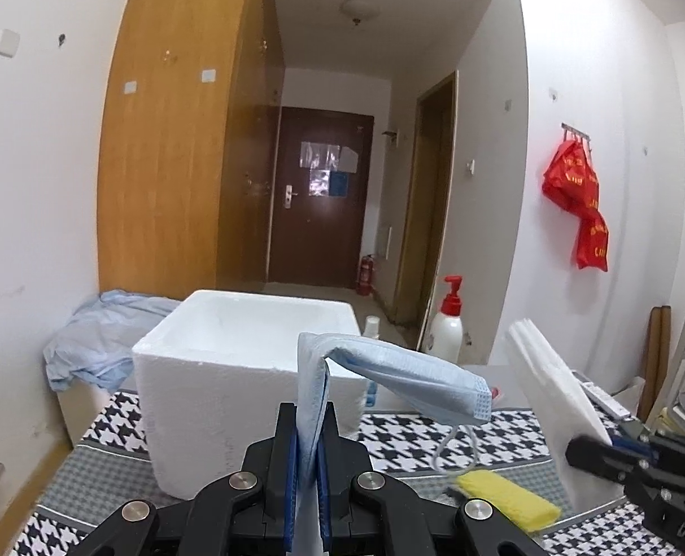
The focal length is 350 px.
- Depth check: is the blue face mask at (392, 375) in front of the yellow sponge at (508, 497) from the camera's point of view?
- Yes
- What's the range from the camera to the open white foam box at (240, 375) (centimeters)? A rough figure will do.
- Its depth is about 22 centimeters.
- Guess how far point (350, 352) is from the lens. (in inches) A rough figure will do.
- 4 inches.
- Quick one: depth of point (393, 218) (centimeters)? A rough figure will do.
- It's about 335 centimeters away.
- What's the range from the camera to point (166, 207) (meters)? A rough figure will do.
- Roughly 1.31 meters from the viewpoint.
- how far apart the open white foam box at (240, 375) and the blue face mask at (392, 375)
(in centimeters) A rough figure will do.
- Roughly 14 centimeters.
